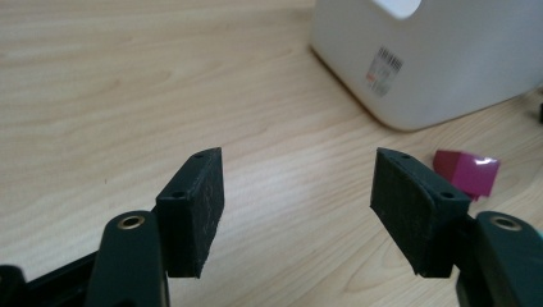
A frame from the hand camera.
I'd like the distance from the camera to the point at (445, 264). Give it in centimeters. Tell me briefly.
Close to 7.2 centimeters.
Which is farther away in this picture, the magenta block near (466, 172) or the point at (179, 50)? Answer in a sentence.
The point at (179, 50) is further.
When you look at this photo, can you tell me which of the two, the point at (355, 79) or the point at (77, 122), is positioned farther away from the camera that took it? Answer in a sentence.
The point at (355, 79) is further.
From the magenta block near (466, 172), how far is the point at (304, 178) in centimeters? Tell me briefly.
Approximately 12.1 centimeters.
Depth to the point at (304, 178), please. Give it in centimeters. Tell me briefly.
Maybe 20.5 centimeters.
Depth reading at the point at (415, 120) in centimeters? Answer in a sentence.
It's about 23.1 centimeters away.
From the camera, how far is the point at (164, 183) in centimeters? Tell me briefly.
About 18.3 centimeters.
